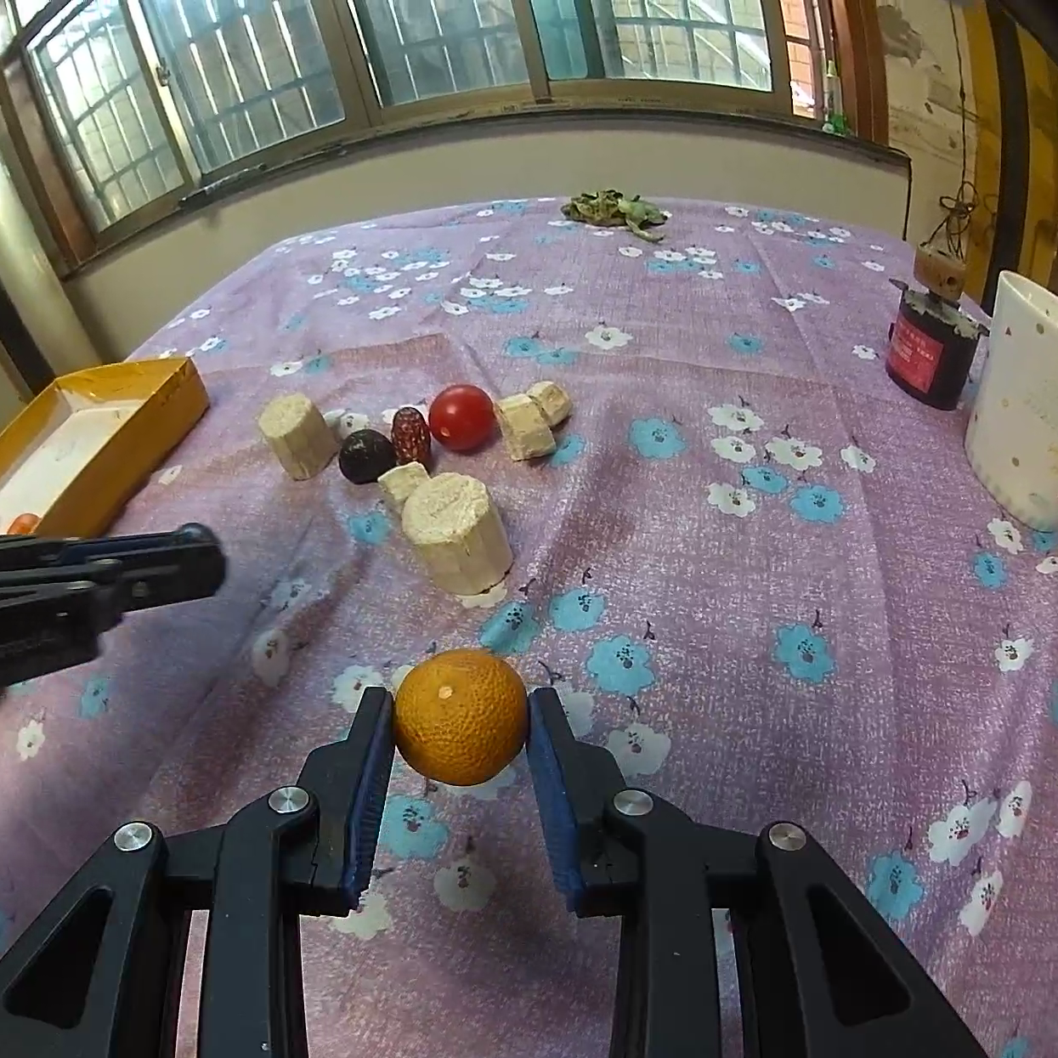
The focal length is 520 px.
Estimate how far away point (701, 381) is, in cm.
23.8
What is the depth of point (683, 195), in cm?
89.6
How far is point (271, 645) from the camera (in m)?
0.189
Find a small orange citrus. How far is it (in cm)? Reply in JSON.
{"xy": [462, 716], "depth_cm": 10.6}
